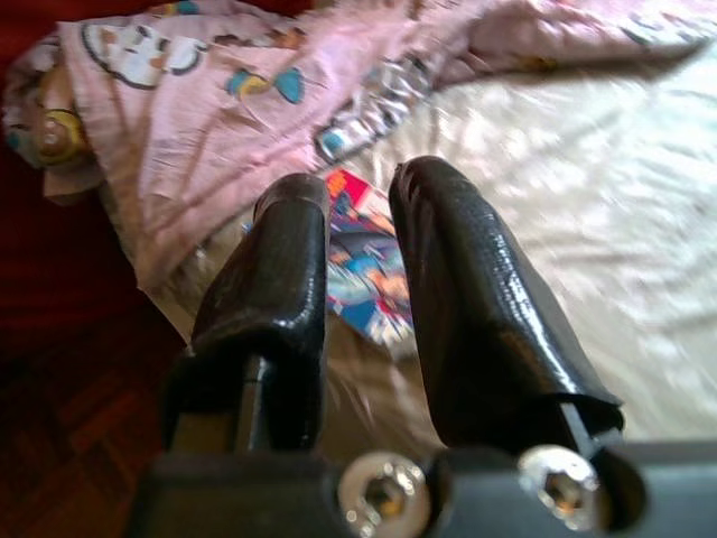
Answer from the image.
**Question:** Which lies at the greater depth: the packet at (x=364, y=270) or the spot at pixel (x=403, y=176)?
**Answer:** the packet at (x=364, y=270)

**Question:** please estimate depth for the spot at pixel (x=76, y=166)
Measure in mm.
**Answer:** ~597mm

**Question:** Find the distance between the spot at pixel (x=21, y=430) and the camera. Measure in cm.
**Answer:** ~82.0cm

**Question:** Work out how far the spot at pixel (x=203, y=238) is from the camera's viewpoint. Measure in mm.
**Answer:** ~503mm

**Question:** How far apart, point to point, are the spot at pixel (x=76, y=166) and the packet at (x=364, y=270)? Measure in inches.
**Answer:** ~17.5in

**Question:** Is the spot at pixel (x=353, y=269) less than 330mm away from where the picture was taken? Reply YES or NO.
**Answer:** NO

